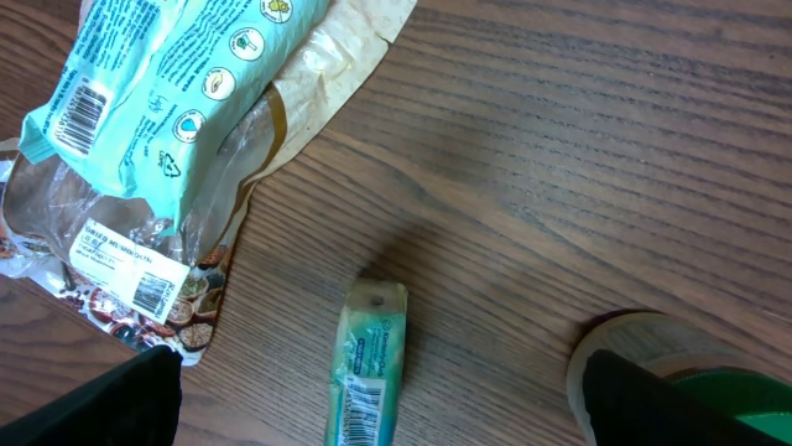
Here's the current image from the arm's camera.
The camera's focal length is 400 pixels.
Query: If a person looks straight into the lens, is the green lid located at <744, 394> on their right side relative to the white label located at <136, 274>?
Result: no
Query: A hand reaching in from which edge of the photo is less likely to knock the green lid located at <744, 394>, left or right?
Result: left
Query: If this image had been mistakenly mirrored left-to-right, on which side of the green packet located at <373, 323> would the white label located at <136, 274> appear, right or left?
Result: right
